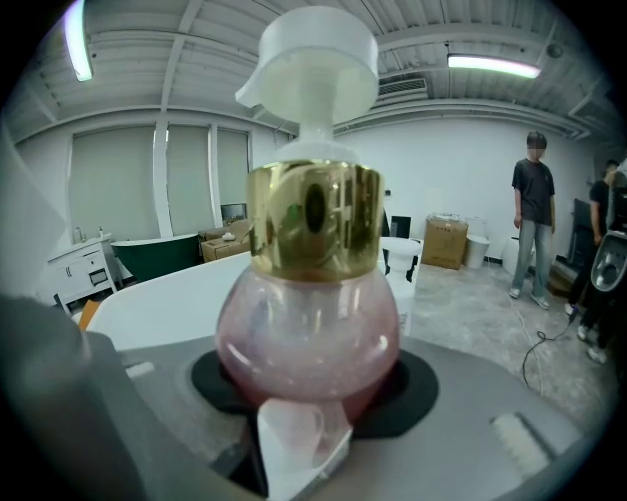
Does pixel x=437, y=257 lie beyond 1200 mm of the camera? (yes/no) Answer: Yes
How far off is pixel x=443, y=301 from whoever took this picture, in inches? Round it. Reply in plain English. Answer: From where the picture was taken, pixel x=443, y=301 is about 43 in away.
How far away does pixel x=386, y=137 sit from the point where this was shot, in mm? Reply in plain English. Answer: Pixel x=386, y=137 sits 2447 mm from the camera.
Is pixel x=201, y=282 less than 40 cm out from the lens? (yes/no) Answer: No
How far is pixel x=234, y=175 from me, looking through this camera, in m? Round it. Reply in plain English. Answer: Pixel x=234, y=175 is at a depth of 2.79 m.
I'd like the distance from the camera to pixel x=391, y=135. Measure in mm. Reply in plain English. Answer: From where the picture was taken, pixel x=391, y=135 is about 2375 mm away.
